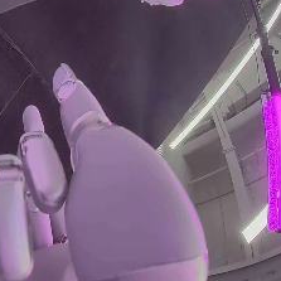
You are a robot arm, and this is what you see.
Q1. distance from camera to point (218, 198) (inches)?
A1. Approximately 107.1 inches.

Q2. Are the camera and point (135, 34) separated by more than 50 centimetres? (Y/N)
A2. Y.

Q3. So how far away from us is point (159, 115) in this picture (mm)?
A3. Approximately 1451 millimetres.

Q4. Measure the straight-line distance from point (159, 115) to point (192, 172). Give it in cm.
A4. Approximately 178.4 centimetres.

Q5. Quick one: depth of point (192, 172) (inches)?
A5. Approximately 116.6 inches.

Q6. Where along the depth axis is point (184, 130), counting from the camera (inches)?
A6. Approximately 105.1 inches.

